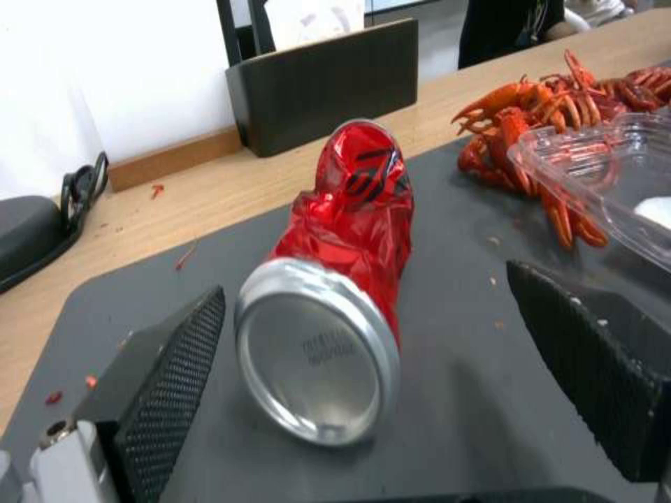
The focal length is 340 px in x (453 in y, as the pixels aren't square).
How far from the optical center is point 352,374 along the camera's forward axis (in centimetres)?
11.4

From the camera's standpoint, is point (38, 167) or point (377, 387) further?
point (38, 167)

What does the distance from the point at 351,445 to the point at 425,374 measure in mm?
40

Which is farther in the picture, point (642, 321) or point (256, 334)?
point (256, 334)

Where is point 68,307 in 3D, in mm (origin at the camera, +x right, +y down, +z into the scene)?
(-183, 26, 236)

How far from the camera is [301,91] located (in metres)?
0.385

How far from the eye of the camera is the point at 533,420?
124mm

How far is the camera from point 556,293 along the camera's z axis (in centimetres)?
9.4

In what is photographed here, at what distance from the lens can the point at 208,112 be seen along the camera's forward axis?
1.378 ft

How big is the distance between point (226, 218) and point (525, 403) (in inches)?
9.91

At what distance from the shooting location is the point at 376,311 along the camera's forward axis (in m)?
0.107

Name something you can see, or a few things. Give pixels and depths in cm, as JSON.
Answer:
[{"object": "can", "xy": [335, 294], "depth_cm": 10.4}]

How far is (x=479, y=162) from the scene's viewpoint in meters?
0.258

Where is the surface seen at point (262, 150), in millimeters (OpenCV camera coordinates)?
(-81, -92, 394)

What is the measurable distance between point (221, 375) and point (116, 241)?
0.687ft

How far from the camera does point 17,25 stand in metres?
0.361

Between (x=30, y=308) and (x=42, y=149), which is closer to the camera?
(x=30, y=308)

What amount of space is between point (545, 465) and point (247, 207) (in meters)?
0.266
